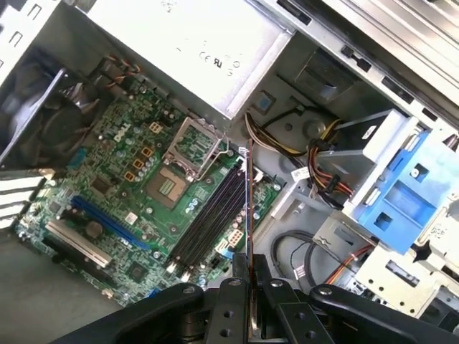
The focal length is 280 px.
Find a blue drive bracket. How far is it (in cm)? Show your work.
Position in the image: (421, 175)
Opposite edges: (376, 235), (445, 145)
Apparent size = sqrt((445 - 376)^2 + (235 - 145)^2) = 113 px
Physical size: about 8.0 cm
Distance = focal length * physical size / apparent size = 280 * 8.0 / 113 = 19.8 cm
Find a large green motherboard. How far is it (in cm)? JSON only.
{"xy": [133, 203], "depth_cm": 35.0}
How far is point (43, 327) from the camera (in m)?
0.270
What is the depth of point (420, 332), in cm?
8.0
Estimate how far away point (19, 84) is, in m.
0.201
